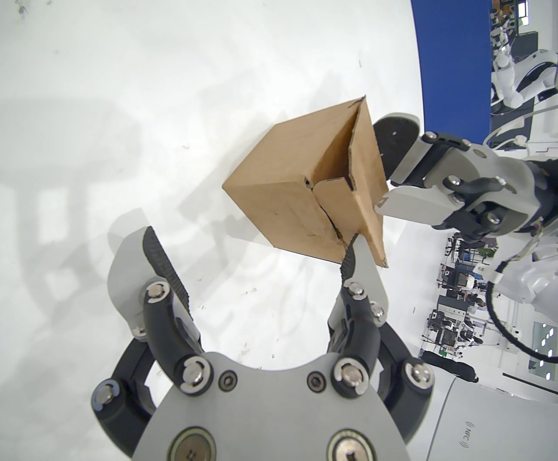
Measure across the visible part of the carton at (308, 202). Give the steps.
True size ≈ 11.4 cm
Endpoints: (288, 120), (323, 260)
Apparent size = √((323 − 288)² + (260 − 120)²) = 144 px
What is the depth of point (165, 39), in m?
0.117
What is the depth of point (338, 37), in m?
0.229
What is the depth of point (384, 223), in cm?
41.4
